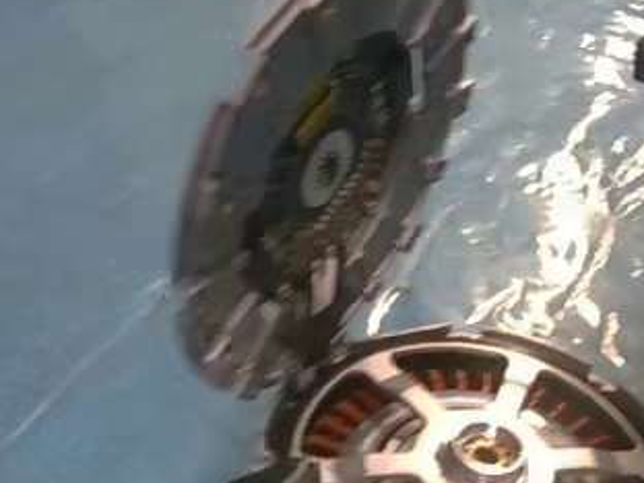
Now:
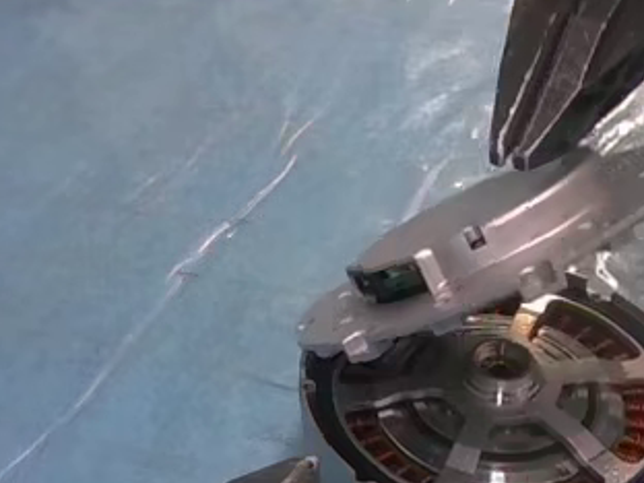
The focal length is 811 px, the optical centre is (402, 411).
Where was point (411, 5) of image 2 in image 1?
hidden
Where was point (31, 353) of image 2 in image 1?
out of view
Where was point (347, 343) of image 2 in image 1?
moved
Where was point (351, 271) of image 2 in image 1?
moved
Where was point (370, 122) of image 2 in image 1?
hidden
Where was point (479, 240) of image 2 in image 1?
moved
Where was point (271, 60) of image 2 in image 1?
hidden
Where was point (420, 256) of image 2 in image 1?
moved
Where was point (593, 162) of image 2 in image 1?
moved
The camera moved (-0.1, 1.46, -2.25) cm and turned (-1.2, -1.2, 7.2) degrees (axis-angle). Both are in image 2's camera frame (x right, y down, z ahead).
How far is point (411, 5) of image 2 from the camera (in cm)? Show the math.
Same point in image 1: hidden, so can't triangulate
Depth ≈ 45.6 cm
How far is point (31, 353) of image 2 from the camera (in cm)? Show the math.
Same point in image 1: out of view, so can't triangulate
Depth ≈ 23.0 cm
